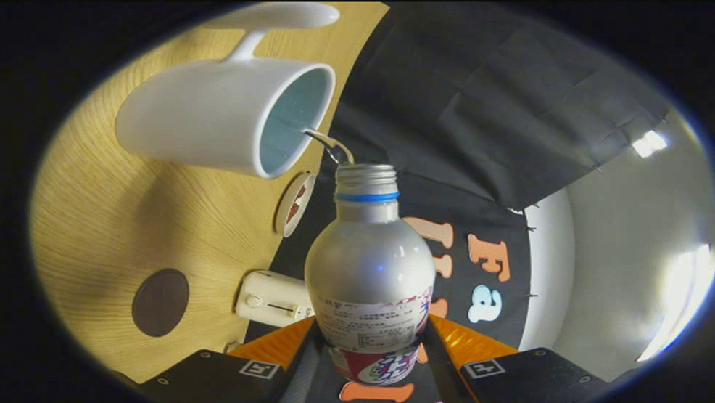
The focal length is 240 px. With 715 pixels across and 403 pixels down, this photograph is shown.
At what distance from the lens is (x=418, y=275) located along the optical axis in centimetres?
9.4

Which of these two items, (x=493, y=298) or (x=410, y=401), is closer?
(x=410, y=401)

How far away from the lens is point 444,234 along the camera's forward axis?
0.984 metres

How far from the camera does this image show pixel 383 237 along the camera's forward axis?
9.6 centimetres

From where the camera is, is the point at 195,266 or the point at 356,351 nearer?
the point at 356,351

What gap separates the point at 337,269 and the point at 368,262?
0.044ft

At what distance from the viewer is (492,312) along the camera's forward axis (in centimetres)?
84.5

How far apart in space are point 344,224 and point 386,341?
67 millimetres

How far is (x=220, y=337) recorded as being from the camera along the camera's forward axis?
0.338 meters

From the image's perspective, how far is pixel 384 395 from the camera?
55.4cm

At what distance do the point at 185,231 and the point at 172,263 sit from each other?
0.114 ft

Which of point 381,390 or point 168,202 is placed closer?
point 168,202

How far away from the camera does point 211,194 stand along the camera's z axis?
7.94 inches

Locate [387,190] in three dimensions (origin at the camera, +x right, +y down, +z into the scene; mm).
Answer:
(13, -5, 99)

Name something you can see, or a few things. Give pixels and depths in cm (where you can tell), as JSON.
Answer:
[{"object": "desk", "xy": [114, 209]}, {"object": "bottle", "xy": [369, 267], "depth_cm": 8.9}, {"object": "cup", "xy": [226, 115], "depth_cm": 7.0}]

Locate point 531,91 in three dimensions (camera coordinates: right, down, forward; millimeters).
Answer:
(600, -491, 588)

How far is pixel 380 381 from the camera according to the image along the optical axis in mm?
104

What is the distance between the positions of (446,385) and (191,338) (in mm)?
319
